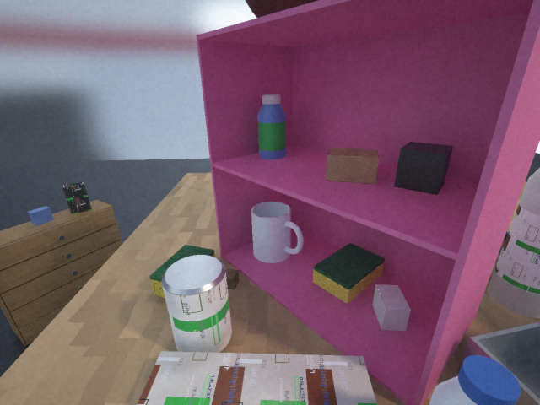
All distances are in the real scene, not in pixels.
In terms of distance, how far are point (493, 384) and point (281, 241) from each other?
1.147 feet

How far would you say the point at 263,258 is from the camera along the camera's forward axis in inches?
20.16

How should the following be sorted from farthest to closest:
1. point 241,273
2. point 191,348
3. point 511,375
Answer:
point 241,273
point 191,348
point 511,375

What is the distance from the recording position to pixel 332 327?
375mm

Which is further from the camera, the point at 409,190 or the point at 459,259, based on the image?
the point at 409,190

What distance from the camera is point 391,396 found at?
298 millimetres

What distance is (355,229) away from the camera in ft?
1.672

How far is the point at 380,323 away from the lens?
37.3cm

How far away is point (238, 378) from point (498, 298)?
0.401 meters

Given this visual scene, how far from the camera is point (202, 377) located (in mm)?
290

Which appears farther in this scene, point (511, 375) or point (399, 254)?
point (399, 254)

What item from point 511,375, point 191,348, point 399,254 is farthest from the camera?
point 399,254

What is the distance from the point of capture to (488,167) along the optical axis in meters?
0.179

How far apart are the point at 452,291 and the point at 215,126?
14.96 inches

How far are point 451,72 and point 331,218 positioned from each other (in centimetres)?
30.3

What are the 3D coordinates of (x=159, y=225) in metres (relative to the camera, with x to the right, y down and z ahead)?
(-0.268, 0.056, 0.670)

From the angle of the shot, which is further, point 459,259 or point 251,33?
point 251,33

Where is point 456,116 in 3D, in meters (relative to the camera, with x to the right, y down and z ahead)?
(0.233, -0.107, 0.343)

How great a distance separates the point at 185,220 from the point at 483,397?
0.630 metres

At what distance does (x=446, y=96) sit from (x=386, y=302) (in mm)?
274

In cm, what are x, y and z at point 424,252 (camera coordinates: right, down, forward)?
(23.7, 7.7, 42.3)

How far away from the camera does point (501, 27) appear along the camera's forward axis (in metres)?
0.291

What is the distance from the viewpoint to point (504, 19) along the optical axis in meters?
0.288
